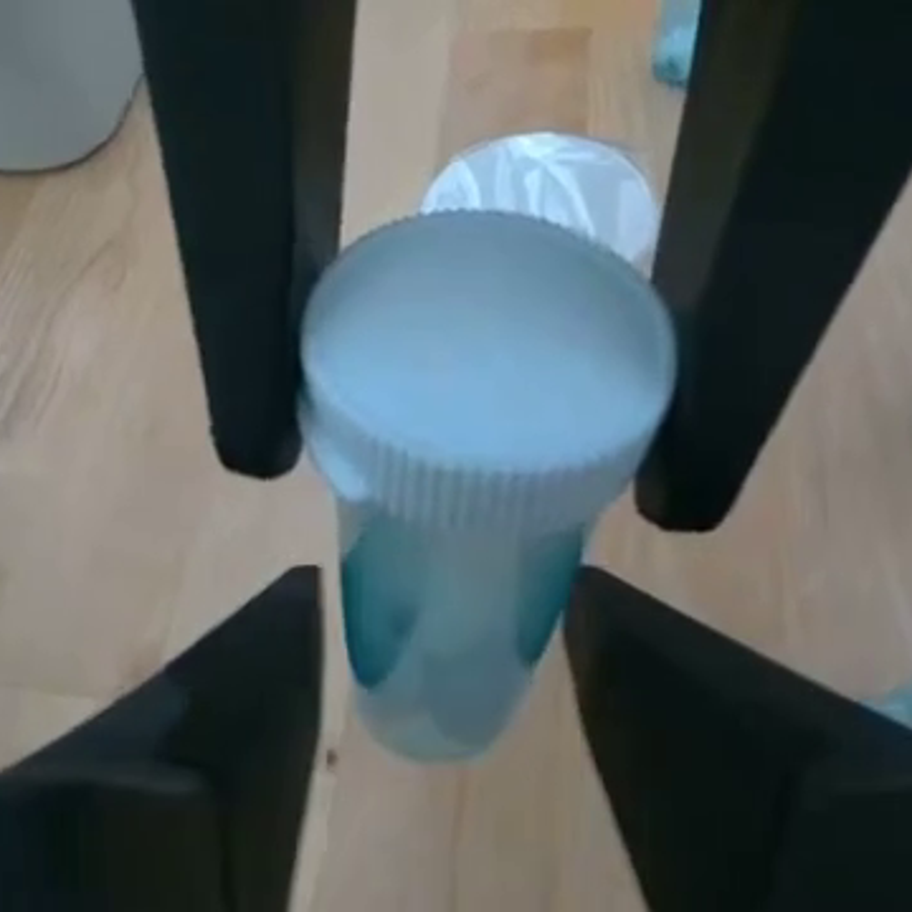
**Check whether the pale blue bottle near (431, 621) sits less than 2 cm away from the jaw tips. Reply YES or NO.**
NO

